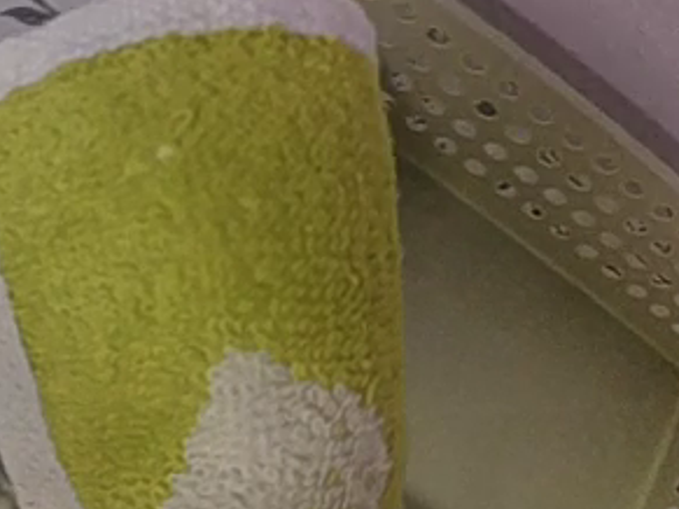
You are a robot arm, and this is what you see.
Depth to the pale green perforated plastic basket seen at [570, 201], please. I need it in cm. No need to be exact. 30 centimeters.
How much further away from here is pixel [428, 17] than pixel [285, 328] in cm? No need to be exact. 19 centimeters.
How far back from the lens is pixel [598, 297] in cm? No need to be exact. 34 centimeters.
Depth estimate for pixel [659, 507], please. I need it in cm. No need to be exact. 31 centimeters.
